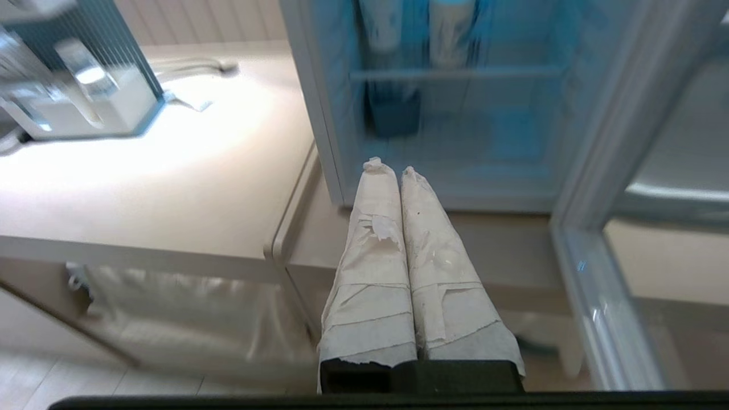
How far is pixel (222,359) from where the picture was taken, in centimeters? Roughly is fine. 108 cm
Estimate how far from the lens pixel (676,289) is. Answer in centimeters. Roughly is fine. 49 cm
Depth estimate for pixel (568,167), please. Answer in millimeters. 483 mm
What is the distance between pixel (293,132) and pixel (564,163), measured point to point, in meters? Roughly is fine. 0.54 m
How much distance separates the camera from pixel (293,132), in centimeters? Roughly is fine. 81 cm
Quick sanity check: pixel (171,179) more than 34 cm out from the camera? yes
